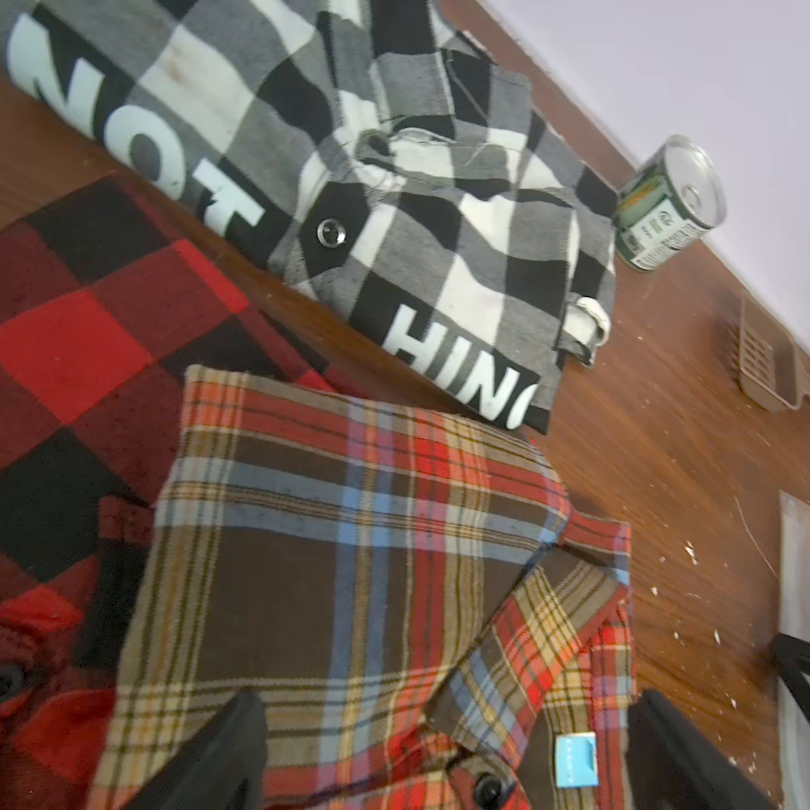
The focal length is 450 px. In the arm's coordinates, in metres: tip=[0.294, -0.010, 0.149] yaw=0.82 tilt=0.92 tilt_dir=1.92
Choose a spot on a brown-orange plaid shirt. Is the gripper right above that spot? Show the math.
Brown-orange plaid shirt: at (382, 575)
Spot straight below the gripper: (331, 636)
Gap right in the image ≈ 0.019 m
Gap up in the image ≈ 0.019 m
Image right, in the arm's axes = (cos(yaw), sin(yaw)) = (cos(0.82), sin(0.82)) = (0.682, 0.731)
Image up, in the arm's axes = (-sin(yaw), cos(yaw)) = (-0.731, 0.682)
Move = gap right * image right + gap up * image up = 0.019 * (0.682, 0.731) + 0.019 * (-0.731, 0.682) = (-0.001, 0.027) m
Target = tip + move = (0.294, -0.010) + (-0.001, 0.027) = (0.293, 0.017) m
Distance to move = sqrt((-0.001)^2 + 0.027^2) = 0.027 m
Lined up (within 0.02 m)? 0.027 >= 0.02, so no
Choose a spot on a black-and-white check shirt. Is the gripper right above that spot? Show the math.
Black-and-white check shirt: at (345, 139)
Spot straight below the gripper: (331, 636)
Gap right in the image ≈ -0.003 m
Gap up in the image ≈ 0.224 m
Image right, in the arm's axes = (cos(yaw), sin(yaw)) = (cos(0.82), sin(0.82)) = (0.682, 0.731)
Image up, in the arm's axes = (-sin(yaw), cos(yaw)) = (-0.731, 0.682)
Move = gap right * image right + gap up * image up = -0.003 * (0.682, 0.731) + 0.224 * (-0.731, 0.682) = (-0.166, 0.151) m
Target = tip + move = (0.294, -0.010) + (-0.166, 0.151) = (0.128, 0.141) m
Distance to move = sqrt((-0.166)^2 + 0.151^2) = 0.224 m
Lined up (within 0.02 m)? 0.224 >= 0.02, so no
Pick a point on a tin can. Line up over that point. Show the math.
Tin can: at (669, 200)
Spot straight below the gripper: (331, 636)
Gap right in the image ≈ 0.228 m
Gap up in the image ≈ 0.262 m
Image right, in the arm's axes = (cos(yaw), sin(yaw)) = (cos(0.82), sin(0.82)) = (0.682, 0.731)
Image up, in the arm's axes = (-sin(yaw), cos(yaw)) = (-0.731, 0.682)
Move = gap right * image right + gap up * image up = 0.228 * (0.682, 0.731) + 0.262 * (-0.731, 0.682) = (-0.036, 0.345) m
Target = tip + move = (0.294, -0.010) + (-0.036, 0.345) = (0.258, 0.335) m
Distance to move = sqrt((-0.036)^2 + 0.345^2) = 0.347 m
Lined up already (within 0.02 m)? 0.347 >= 0.02, so no
